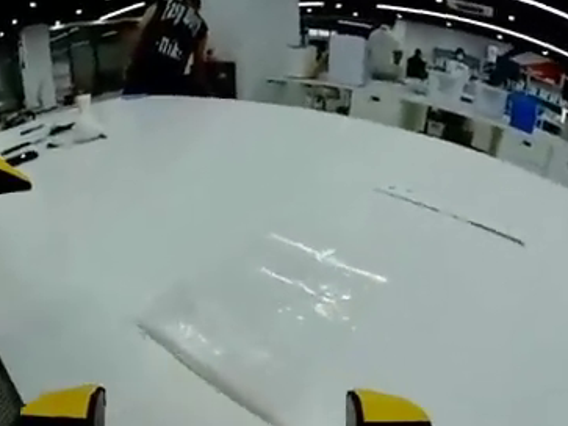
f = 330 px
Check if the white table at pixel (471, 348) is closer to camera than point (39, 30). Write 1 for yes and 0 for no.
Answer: 1
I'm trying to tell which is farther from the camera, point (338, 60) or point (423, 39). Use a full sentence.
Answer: Looking at point (338, 60) and point (423, 39), the one further back is point (423, 39).
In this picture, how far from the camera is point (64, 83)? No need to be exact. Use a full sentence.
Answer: The depth of point (64, 83) is 4.1 m.
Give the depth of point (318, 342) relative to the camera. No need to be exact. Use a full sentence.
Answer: Point (318, 342) has a depth from the camera of 0.3 m.
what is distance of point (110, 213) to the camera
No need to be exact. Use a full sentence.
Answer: Point (110, 213) has a depth from the camera of 0.4 m.
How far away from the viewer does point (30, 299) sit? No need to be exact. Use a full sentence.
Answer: The distance from the camera to point (30, 299) is 0.3 m.
